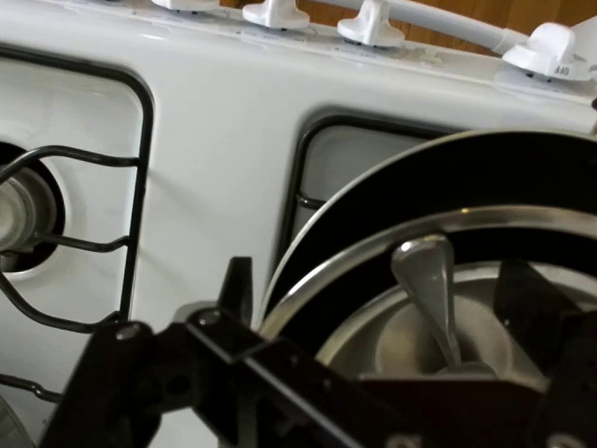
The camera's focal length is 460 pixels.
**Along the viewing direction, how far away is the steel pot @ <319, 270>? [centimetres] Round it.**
17

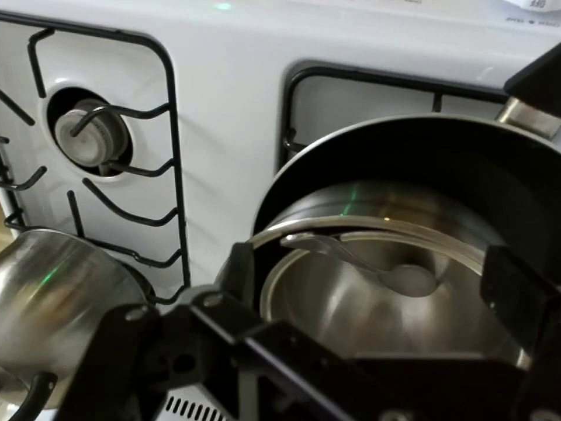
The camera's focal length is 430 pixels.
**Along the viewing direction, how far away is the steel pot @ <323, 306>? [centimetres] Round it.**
36

